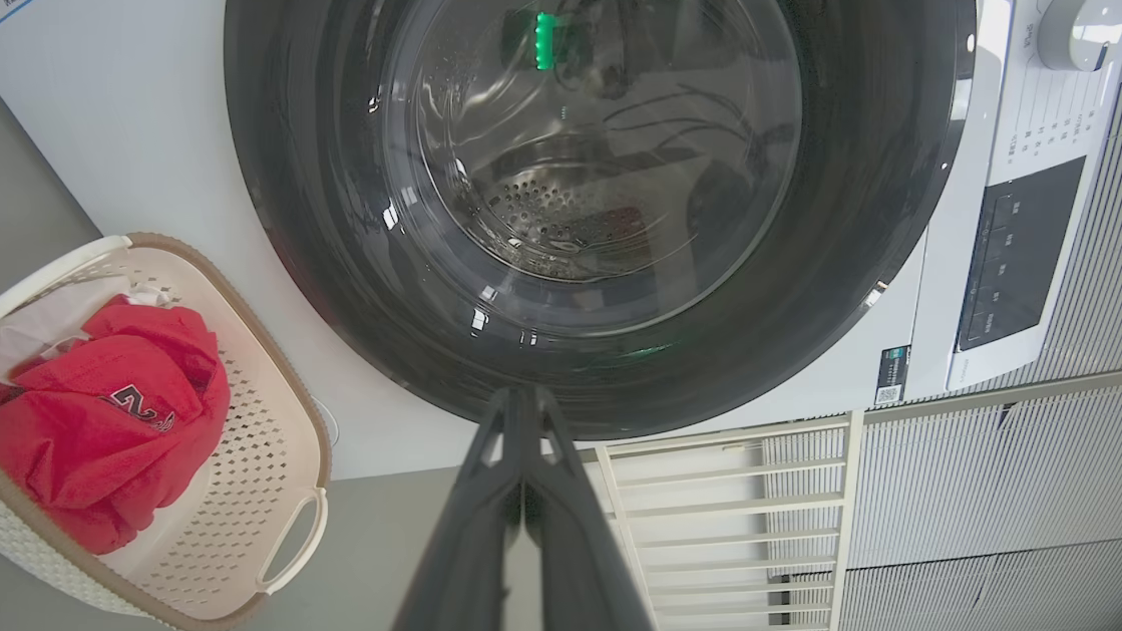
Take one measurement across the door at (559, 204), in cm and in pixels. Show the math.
Real span ≈ 47.3 cm
Edge pixels: (255, 204), (936, 204)
Apparent span = 936 − 255 = 681 px
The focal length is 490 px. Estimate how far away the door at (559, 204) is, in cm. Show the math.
Distance from the camera = focal length × real span ÷ apparent span = 490 × 47.3 ÷ 681 = 34.0 cm
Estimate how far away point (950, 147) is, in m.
0.286
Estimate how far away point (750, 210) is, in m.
0.360
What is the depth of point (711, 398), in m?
0.409
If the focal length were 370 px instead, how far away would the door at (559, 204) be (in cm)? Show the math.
Distance from the camera = focal length × real span ÷ apparent span = 370 × 47.3 ÷ 681 = 25.7 cm
